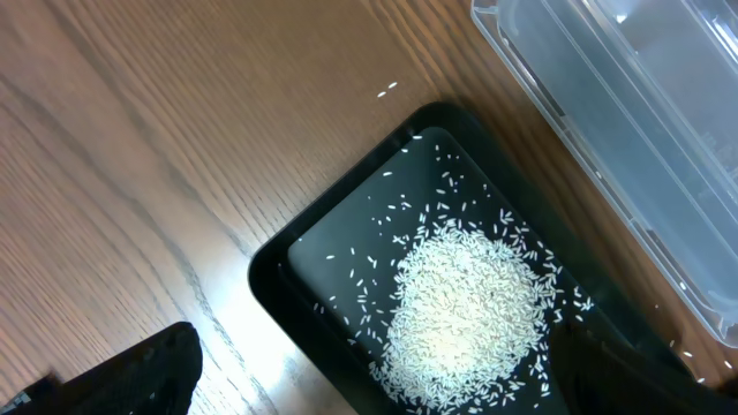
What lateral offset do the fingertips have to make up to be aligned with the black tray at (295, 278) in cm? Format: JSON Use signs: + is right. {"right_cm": -5.8}
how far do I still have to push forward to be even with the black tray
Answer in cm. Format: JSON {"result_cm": 16.5}
